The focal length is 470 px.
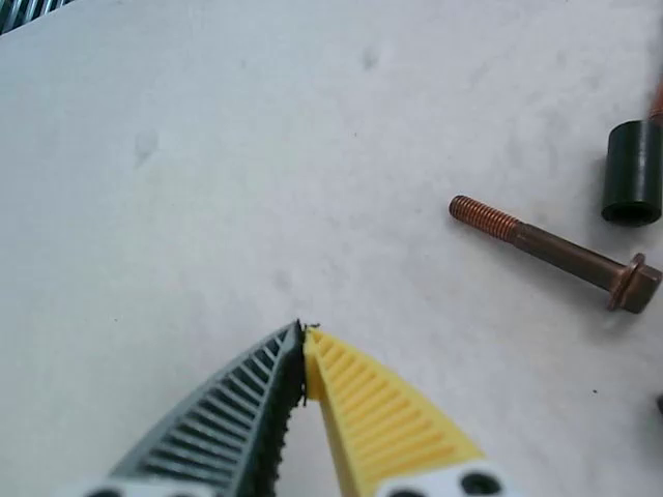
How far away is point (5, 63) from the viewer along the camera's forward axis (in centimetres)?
47.6

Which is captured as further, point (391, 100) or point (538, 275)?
point (391, 100)

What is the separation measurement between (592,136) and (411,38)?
0.12 meters

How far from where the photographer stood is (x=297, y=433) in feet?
0.63

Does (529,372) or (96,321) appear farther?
(96,321)

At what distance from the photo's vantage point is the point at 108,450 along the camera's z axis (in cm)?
22.5

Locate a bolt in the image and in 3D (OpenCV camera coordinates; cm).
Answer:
(555, 253), at (8.0, 0.1, 16.9)

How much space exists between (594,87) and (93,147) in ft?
1.05

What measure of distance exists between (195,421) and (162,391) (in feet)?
0.49

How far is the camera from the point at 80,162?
34.3 cm

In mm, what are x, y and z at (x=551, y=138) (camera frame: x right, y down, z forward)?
(93, -48, 200)

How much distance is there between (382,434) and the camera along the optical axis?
0.299ft

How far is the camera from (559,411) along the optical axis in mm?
155

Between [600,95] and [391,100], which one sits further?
[391,100]

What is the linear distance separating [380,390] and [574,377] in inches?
3.51

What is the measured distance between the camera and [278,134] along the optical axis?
0.884ft

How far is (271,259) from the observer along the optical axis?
0.23m

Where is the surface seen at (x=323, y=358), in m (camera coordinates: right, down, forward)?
(-0.002, 0.028, 0.119)
